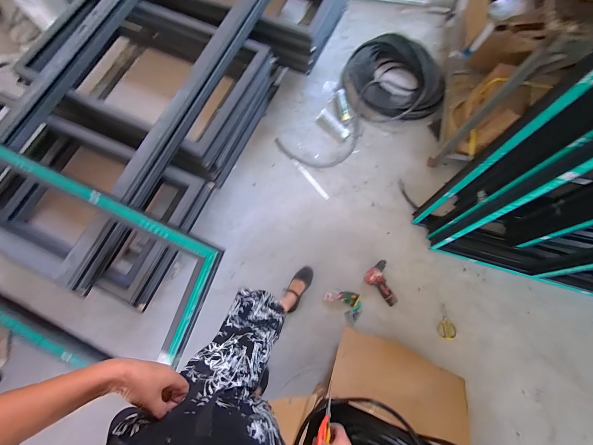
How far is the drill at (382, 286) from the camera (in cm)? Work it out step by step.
Opposite edges: (366, 271), (397, 302)
Real size ~ 22.7 cm
Size in pixels = sqrt((397 - 366)**2 + (302 - 271)**2) = 44 px
Focal length ~ 250 px
Distance = focal length * real size / size in pixels = 250 * 22.7 / 44 = 129.0 cm
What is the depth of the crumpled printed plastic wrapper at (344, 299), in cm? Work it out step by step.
Opposite edges: (324, 299), (359, 299)
Real size ~ 18.7 cm
Size in pixels = 359 - 324 = 35 px
Distance = focal length * real size / size in pixels = 250 * 18.7 / 35 = 133.6 cm
